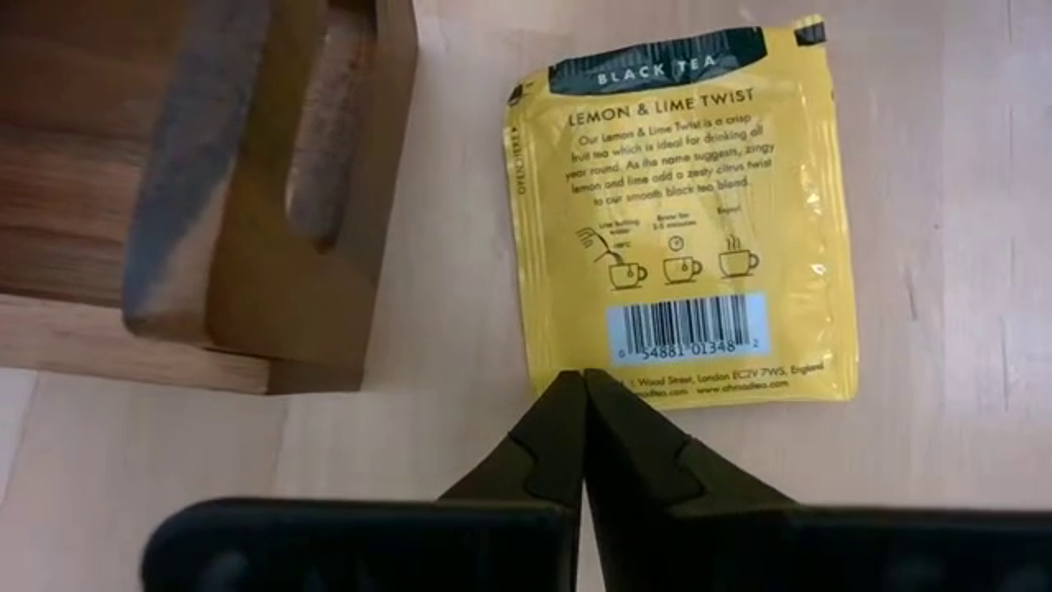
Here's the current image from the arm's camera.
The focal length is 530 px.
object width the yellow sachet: 0.063 m
